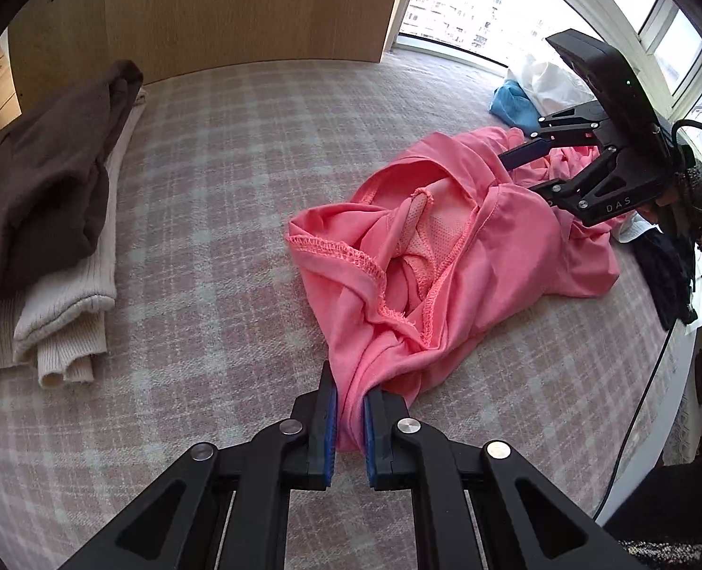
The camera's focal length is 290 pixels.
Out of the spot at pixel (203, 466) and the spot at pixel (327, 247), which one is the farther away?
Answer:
the spot at pixel (327, 247)
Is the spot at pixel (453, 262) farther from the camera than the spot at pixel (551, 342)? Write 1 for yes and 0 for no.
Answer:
0
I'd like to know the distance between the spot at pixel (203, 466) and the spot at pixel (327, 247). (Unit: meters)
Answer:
0.094 m
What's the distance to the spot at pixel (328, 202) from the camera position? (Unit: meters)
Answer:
0.183 m
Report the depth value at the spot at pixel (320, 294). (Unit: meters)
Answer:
0.126 m
